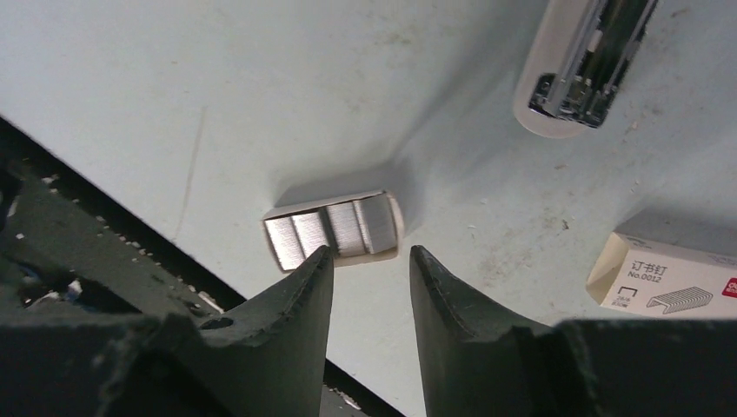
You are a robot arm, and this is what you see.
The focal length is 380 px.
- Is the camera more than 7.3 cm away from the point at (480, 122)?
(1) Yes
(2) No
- (1)
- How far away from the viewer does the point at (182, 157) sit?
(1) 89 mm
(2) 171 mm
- (2)
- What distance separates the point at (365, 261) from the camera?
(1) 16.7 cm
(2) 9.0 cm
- (1)
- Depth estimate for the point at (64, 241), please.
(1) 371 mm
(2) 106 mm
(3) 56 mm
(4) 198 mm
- (4)
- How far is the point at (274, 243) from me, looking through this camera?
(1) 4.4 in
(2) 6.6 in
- (2)
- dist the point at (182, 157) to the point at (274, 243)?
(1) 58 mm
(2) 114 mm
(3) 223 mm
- (1)
